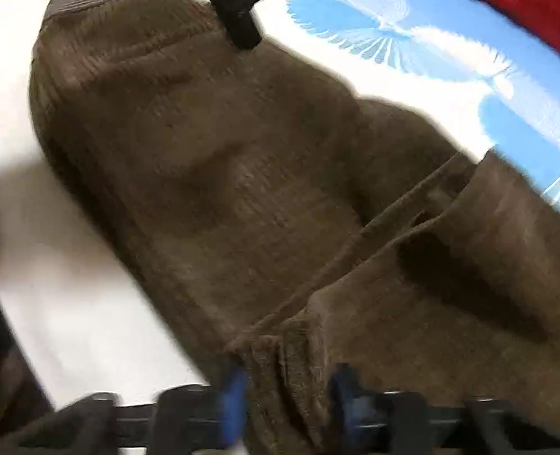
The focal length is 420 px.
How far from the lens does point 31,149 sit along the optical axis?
298 mm

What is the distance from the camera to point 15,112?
12.73 inches

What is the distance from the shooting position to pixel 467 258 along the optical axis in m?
0.17

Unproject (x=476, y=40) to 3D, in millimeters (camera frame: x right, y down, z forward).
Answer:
(328, -328, 614)

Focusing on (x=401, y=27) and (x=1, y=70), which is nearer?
(x=1, y=70)

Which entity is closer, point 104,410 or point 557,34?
point 104,410

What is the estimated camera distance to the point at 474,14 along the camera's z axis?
71.5cm

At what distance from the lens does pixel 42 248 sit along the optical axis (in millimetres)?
246

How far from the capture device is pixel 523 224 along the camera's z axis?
175 mm

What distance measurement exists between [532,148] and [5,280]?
1.720ft

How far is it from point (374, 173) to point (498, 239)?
0.311 ft

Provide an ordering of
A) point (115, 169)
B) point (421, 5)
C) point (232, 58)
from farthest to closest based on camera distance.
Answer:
point (421, 5)
point (232, 58)
point (115, 169)

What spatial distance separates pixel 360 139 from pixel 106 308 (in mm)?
186

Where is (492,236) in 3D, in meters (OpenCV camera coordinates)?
(0.094, 0.002, 0.172)

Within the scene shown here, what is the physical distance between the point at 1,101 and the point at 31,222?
17.3cm

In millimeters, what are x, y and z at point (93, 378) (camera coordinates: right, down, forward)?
(-102, 79, 202)

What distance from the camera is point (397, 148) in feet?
0.84

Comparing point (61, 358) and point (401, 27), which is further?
point (401, 27)

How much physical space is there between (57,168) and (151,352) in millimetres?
161

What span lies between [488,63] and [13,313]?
2.169 feet

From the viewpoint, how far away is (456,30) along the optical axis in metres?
0.62

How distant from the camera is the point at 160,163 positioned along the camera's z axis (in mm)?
246

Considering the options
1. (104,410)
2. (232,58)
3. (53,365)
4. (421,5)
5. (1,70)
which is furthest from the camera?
(421,5)
